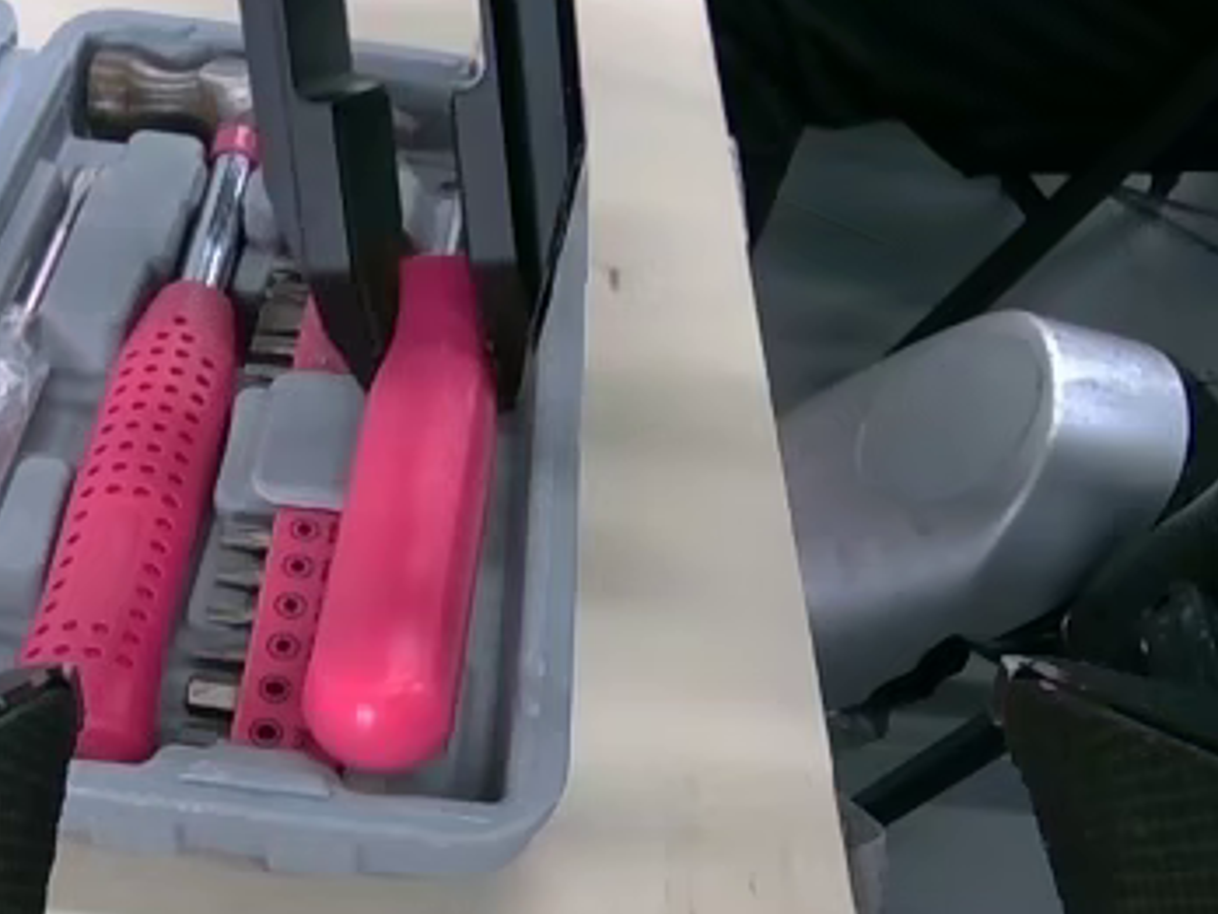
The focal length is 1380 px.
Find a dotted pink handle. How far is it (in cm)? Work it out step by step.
Pixel: (117, 572)
Edges: (69, 505), (199, 534)
Apparent span = sqrt((199 - 69)^2 + (534 - 505)^2) = 133 px
True span: about 2.1 cm
Distance = focal length * true span / apparent span = 1380 * 2.1 / 133 = 21.8 cm
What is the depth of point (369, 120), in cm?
21.7
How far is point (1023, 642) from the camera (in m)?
0.379
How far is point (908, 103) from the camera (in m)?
0.895
